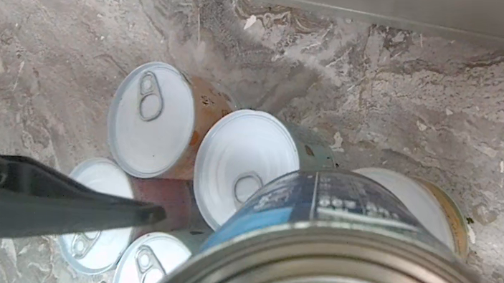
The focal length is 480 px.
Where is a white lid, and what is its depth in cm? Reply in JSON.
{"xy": [155, 101], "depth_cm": 33.1}
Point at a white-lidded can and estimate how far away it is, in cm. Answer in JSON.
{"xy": [159, 250], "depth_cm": 31.0}
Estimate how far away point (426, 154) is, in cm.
31.3
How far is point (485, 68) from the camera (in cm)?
30.7
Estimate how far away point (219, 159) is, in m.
0.303
